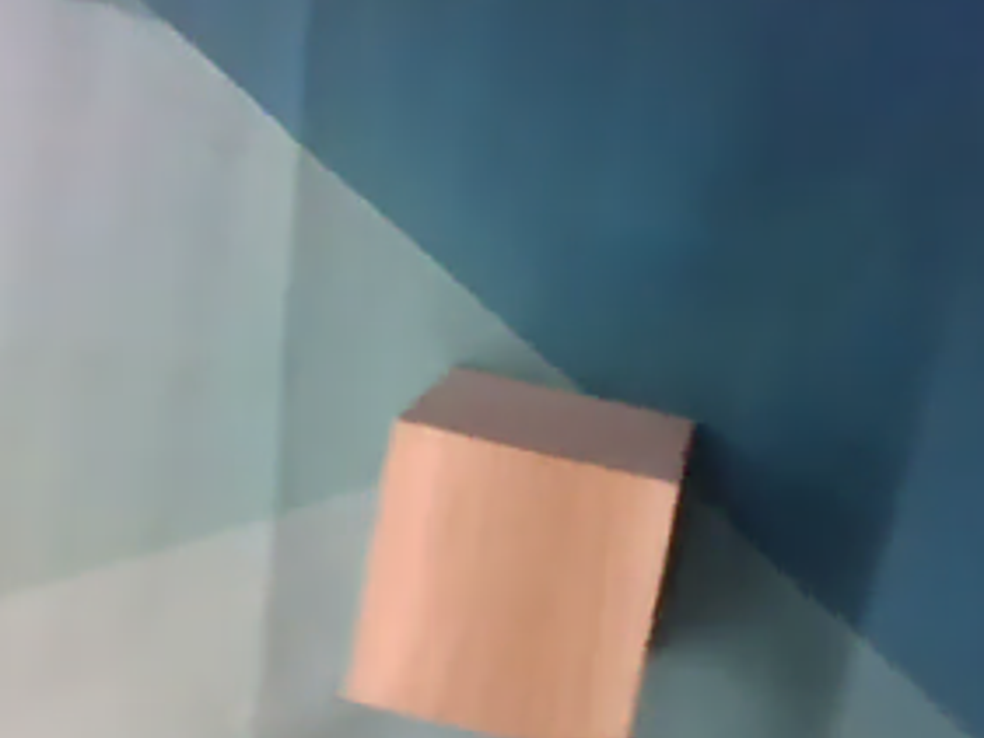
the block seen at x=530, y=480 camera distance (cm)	31
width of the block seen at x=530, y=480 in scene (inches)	2
